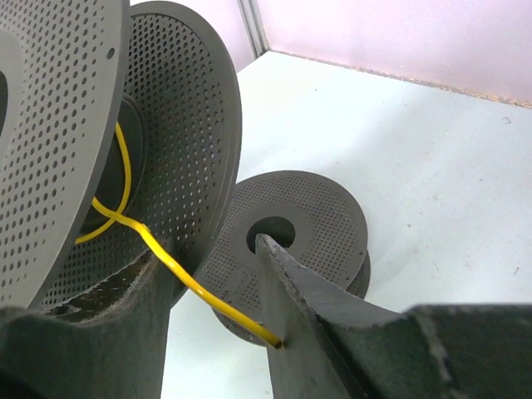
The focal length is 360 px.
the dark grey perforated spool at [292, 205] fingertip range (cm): 27
